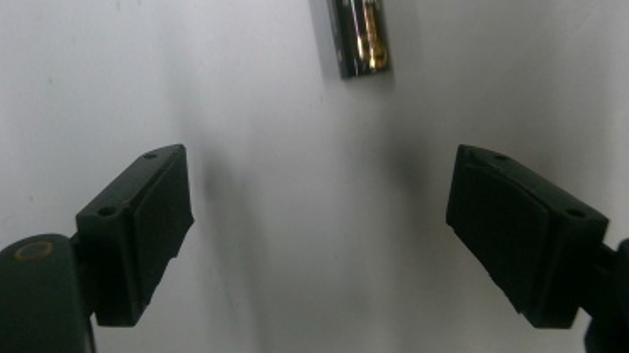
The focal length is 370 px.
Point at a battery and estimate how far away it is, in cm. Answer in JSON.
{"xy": [360, 19], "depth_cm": 9.3}
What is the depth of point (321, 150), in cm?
11.3
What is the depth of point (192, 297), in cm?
12.1
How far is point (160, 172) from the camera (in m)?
0.08
